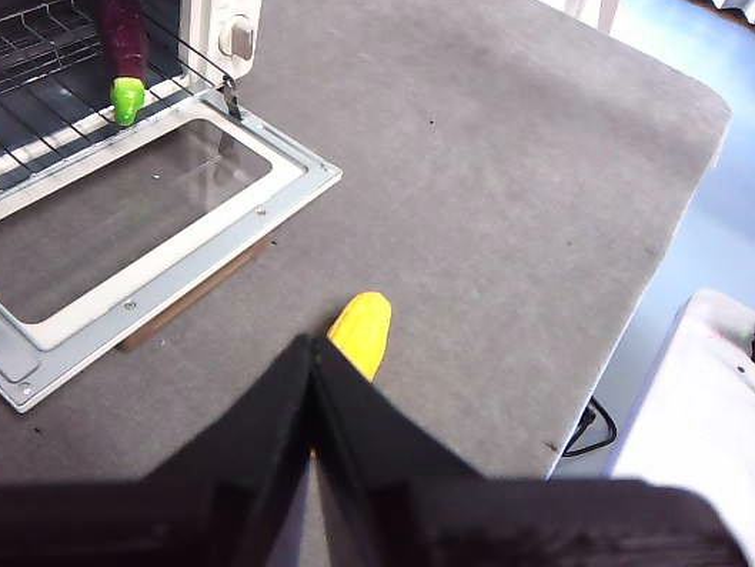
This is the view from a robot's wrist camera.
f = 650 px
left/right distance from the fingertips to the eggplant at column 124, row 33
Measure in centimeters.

left: 14.1

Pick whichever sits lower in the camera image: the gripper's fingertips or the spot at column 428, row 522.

the spot at column 428, row 522

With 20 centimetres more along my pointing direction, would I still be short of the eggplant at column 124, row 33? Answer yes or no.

yes

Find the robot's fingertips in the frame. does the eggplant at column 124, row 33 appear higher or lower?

higher

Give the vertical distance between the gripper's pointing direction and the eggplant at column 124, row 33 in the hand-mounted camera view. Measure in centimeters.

up: 3.5

